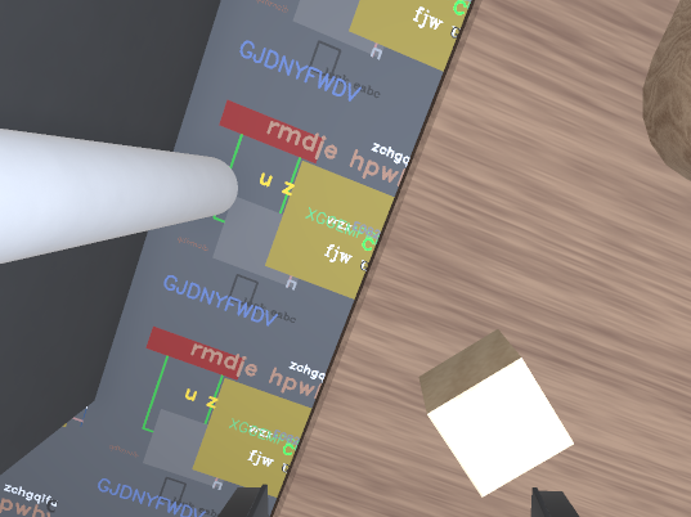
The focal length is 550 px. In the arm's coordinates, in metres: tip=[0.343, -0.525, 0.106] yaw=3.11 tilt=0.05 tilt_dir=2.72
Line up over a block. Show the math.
Block: at (492, 413)
Where the gripper would land: (391, 403)
Offset right in the picture: about 0.029 m
Offset up in the picture: about 0.011 m
Picture right, in the arm's axes = (cos(yaw), sin(yaw)) = (cos(3.11), sin(3.11)) = (-1.000, 0.032)
Picture up, in the arm's axes = (-sin(yaw), cos(yaw)) = (-0.032, -1.000)
Move = offset right * picture right + offset up * picture up = 0.029 * (-1.000, 0.032) + 0.011 * (-0.032, -1.000) = (-0.029, -0.010) m
Target = tip + move = (0.343, -0.525) + (-0.029, -0.010) = (0.314, -0.535) m
Distance to move = sqrt((-0.029)^2 + (-0.010)^2) = 0.031 m
Lined up before moving (within 0.02 m)? 0.031 >= 0.02, so no
